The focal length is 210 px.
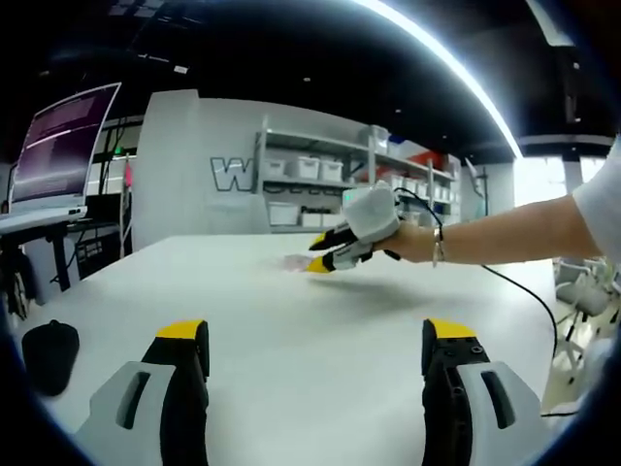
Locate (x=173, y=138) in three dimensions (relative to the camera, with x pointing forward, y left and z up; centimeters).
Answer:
(209.2, 191.3, 127.8)

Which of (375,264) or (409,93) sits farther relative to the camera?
(409,93)

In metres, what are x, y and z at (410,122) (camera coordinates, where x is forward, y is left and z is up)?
(3.231, -1.848, 2.104)

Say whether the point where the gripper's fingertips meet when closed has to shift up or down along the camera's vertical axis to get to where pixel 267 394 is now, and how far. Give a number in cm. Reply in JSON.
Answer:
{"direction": "down", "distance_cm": 6.2}

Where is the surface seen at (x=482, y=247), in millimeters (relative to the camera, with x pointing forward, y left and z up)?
(210, -229, -19)

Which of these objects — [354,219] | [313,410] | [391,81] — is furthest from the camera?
[391,81]

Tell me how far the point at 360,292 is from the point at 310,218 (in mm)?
2436

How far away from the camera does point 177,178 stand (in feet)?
7.30

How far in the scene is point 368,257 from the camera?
1.036 ft

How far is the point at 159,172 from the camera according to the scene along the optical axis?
2.06 metres

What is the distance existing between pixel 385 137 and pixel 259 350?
351.7cm

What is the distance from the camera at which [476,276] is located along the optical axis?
0.36 m

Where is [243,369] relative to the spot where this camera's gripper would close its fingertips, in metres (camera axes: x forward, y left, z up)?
(0.007, 0.055, -0.059)

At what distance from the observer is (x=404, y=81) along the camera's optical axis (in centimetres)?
208.6

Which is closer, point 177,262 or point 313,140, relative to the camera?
point 177,262

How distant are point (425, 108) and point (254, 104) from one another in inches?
110.56

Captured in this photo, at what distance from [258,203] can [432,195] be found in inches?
129.57

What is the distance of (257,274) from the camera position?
39.8cm

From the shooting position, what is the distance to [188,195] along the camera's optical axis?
234.5 centimetres

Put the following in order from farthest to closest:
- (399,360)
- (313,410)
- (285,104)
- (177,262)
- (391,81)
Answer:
(285,104)
(391,81)
(177,262)
(399,360)
(313,410)

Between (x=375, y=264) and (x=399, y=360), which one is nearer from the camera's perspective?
(x=399, y=360)

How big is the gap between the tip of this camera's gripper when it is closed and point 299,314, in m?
0.13

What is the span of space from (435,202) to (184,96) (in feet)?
16.27

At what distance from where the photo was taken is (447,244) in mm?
251

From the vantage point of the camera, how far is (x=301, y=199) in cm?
310.8

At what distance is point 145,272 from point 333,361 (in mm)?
412

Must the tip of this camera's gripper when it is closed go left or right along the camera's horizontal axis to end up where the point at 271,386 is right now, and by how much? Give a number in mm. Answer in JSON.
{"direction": "left", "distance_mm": 29}
